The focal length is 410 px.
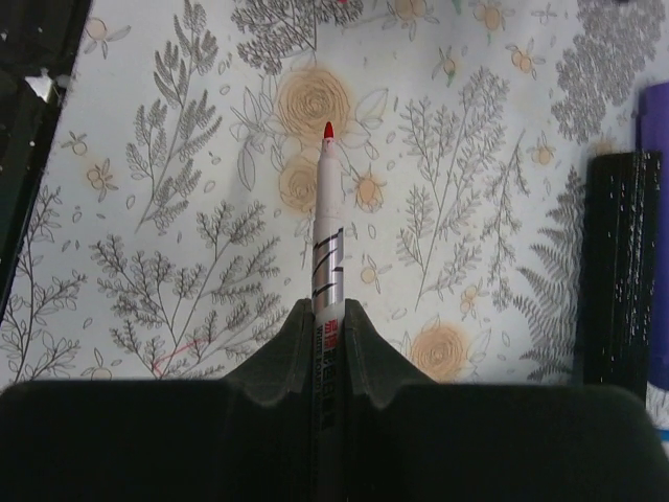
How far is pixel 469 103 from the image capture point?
0.250 meters

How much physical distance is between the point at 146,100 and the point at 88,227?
0.211 feet

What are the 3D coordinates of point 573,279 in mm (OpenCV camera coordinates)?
(177, 18, 303)

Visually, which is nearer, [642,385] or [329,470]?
[329,470]

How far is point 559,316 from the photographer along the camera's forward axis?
0.303 metres

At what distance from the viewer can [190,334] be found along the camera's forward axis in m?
0.211

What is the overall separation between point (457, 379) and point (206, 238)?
188mm

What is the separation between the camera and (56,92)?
17.7cm

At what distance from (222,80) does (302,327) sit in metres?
0.145

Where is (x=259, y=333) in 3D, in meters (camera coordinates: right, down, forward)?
(-0.041, 0.042, 0.223)

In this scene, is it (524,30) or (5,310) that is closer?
(5,310)

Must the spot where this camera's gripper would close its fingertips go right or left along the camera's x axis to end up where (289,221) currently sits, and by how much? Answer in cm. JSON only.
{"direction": "left", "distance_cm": 2.3}

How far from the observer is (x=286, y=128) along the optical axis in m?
0.213

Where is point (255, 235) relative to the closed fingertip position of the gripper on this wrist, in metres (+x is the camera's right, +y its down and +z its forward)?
(-0.040, -0.029, 0.066)

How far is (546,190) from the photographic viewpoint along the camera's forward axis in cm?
28.1

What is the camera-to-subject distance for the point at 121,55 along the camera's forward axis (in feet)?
0.597

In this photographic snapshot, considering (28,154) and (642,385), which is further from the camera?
(642,385)

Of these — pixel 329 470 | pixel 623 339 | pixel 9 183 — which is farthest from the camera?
pixel 623 339

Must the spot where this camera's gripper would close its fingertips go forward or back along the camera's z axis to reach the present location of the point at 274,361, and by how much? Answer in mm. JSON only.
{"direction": "back", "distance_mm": 63}

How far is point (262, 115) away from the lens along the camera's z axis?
0.207 meters

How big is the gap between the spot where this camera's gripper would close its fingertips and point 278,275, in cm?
7.9

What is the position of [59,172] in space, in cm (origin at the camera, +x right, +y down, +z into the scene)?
(-12.2, -3.7, 18.0)

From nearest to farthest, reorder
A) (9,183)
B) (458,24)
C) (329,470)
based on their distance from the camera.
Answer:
(329,470) < (9,183) < (458,24)

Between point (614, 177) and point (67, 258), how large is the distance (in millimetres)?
323

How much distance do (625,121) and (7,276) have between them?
39.3 cm

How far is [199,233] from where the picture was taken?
0.205 m

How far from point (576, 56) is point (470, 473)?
0.326 meters
